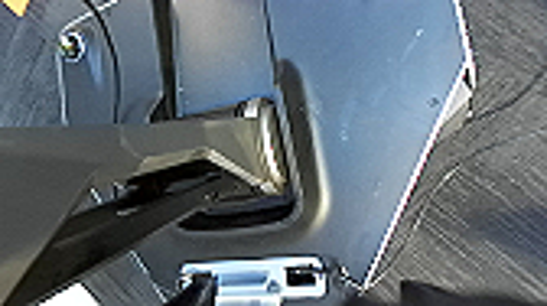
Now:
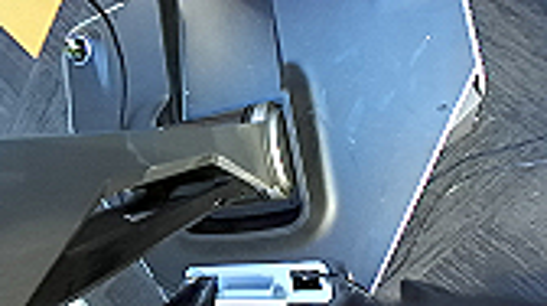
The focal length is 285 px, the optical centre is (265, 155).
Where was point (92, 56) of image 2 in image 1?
[86, 54]
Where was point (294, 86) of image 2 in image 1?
[287, 83]
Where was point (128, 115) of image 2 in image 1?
[122, 112]
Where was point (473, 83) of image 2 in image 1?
[463, 77]
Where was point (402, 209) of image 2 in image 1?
[395, 202]
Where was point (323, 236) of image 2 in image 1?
[317, 231]
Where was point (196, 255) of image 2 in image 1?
[190, 252]
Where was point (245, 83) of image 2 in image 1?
[239, 79]
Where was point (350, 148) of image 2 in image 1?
[342, 143]
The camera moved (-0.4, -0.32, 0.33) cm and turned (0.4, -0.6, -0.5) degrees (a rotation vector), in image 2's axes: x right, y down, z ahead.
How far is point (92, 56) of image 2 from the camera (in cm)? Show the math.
Same point in image 1: (86, 54)
Lens distortion: small
Corrected for the turn = (86, 54) rotated by (-0.4, 0.6, 0.5) degrees = (91, 55)
Disparity in x = 91 - 92 = -1 px, too small to triangulate
Depth by eye: about 52.2 cm
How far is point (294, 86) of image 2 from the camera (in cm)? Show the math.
Same point in image 1: (287, 83)
Lens distortion: small
Corrected for the turn = (287, 83) rotated by (-0.4, 0.6, 0.5) degrees = (291, 85)
Disparity in x = 291 - 294 = -3 px, too small to triangulate
Depth by eye: about 40.6 cm
